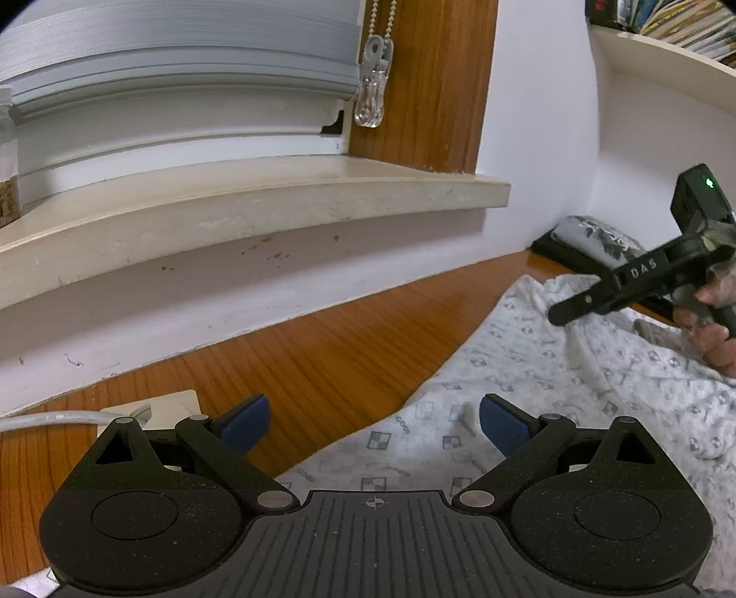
### Along the camera's depth axis, how much farther is point <608, 225> than point <264, 42>? (in centimetres)
Approximately 44.0 cm.

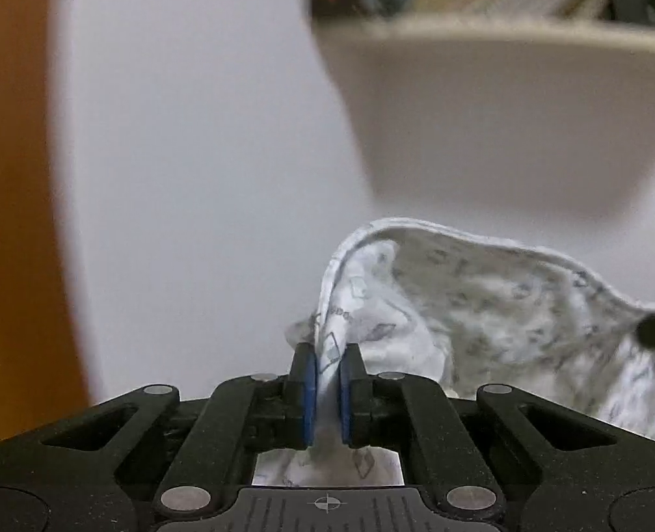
### Along the camera's depth axis, how much farther is point <441, 154> than point <589, 12>? (in centimetres)
Approximately 28.0 cm.

